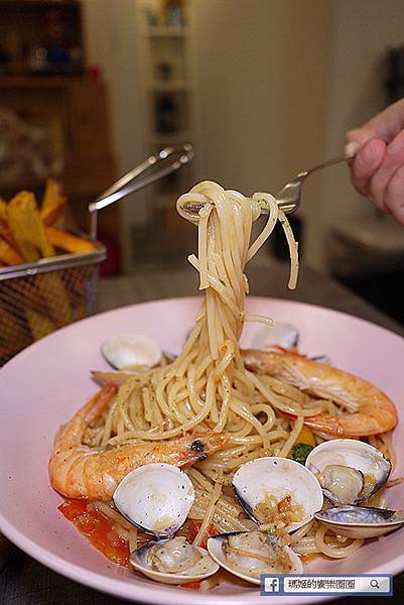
Checking the open clam at pixel (x=271, y=510) against the silver fork, the farther from the camera turns out to be the silver fork.
As the crow flies, the silver fork at pixel (x=282, y=197) to the clam shell at pixel (x=225, y=564) is 0.24 meters.
Along its longest axis, the clam shell at pixel (x=225, y=564) measures 0.05 meters.
The length of the open clam at pixel (x=271, y=510) is about 0.06 meters.
